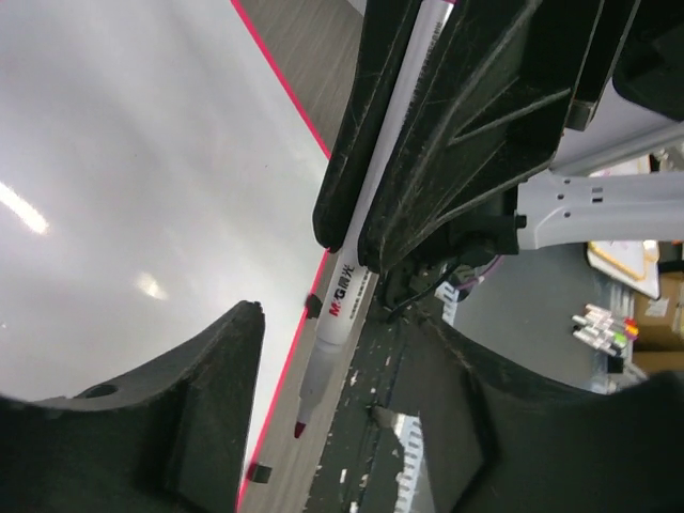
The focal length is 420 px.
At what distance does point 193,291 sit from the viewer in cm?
27.0

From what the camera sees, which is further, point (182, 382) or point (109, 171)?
point (109, 171)

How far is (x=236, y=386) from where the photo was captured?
0.367 feet

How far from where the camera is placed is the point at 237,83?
0.285 metres

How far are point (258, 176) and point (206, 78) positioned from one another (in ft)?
0.256

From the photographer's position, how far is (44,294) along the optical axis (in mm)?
190

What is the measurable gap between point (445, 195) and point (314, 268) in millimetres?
294

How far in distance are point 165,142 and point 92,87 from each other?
46 millimetres

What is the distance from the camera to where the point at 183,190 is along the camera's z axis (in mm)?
253

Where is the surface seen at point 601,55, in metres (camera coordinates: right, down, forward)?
(0.080, -0.063, 0.128)

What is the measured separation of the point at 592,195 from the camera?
374mm

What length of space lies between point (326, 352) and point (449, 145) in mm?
67

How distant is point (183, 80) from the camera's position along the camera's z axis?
0.244 m

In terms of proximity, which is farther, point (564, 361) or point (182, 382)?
point (564, 361)

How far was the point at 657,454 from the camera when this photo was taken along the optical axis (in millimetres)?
36

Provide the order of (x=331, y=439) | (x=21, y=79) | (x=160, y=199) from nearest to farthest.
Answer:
(x=21, y=79) → (x=160, y=199) → (x=331, y=439)

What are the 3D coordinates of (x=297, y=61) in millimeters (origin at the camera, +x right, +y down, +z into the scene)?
(-53, -231, 488)

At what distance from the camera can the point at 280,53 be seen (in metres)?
0.476

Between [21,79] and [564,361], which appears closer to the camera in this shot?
[21,79]

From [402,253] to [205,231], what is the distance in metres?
0.194

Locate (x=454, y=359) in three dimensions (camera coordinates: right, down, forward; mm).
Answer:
(25, 23, 94)

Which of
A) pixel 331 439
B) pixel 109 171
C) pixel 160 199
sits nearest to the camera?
pixel 109 171

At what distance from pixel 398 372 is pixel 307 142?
272 millimetres
